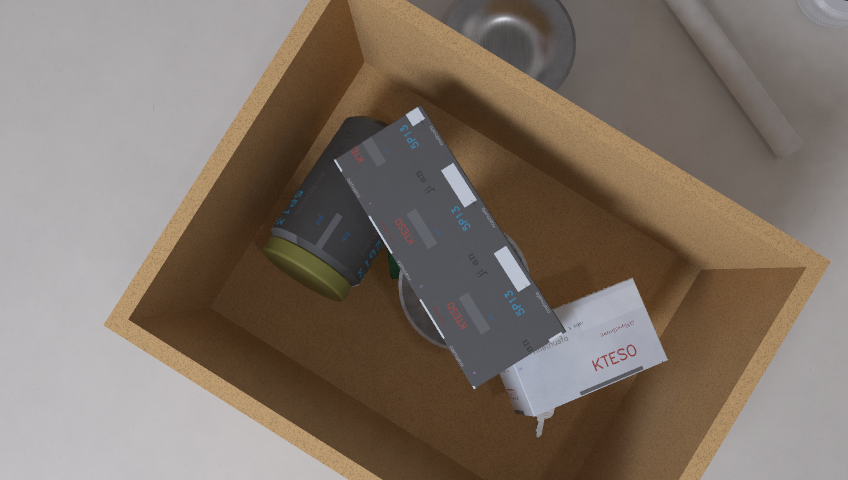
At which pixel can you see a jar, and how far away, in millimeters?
[327, 223], 667 millimeters

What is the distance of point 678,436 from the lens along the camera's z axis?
606 mm

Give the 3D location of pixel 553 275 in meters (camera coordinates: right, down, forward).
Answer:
(0.123, 0.034, 0.785)

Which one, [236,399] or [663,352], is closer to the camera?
[236,399]

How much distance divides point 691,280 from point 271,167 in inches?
15.89

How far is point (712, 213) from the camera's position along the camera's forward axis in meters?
0.58

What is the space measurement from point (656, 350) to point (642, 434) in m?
0.07

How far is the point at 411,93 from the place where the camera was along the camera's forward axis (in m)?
0.79

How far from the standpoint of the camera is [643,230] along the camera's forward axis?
0.77 meters

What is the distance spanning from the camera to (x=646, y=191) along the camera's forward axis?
63.0cm

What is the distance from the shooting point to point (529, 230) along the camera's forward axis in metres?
0.79

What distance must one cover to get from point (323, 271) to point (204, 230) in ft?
0.33

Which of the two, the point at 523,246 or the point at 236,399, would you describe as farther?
the point at 523,246

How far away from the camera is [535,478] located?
77.7cm

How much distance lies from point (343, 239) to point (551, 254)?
0.22 metres

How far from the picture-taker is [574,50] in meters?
0.76

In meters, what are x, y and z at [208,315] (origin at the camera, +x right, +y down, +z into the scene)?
(-0.193, 0.068, 0.744)

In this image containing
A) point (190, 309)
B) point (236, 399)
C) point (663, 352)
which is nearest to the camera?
point (236, 399)
